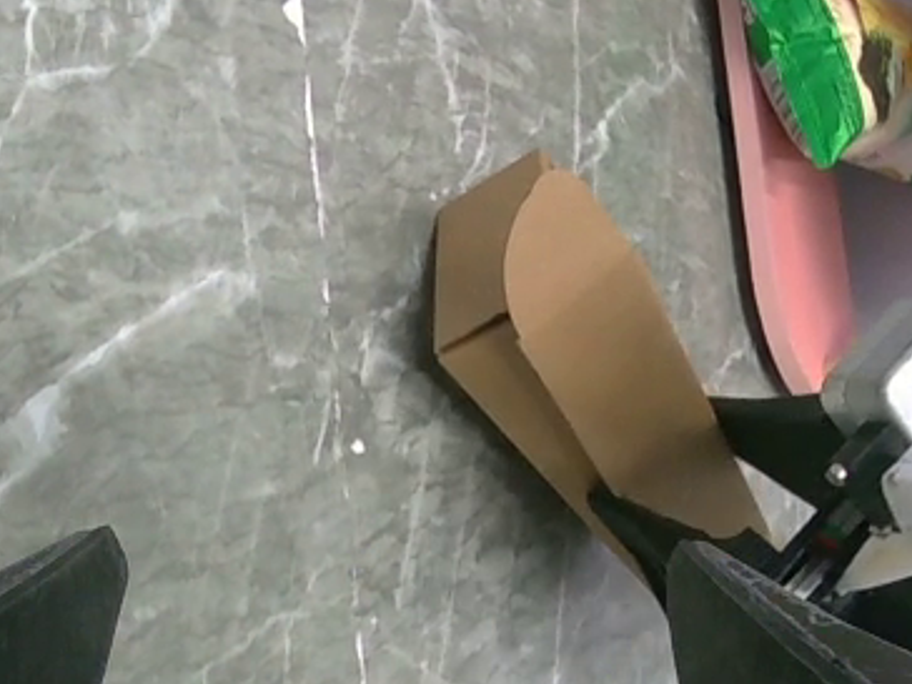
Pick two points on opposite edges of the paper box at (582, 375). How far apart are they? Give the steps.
Real span ≈ 7.8 cm
Opposite edges: (493, 420), (673, 330)
Span in the image = √((673 − 493)² + (420 − 330)²) = 201 px
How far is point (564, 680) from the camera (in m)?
0.434
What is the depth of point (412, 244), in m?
0.393
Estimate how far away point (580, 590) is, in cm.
45.5
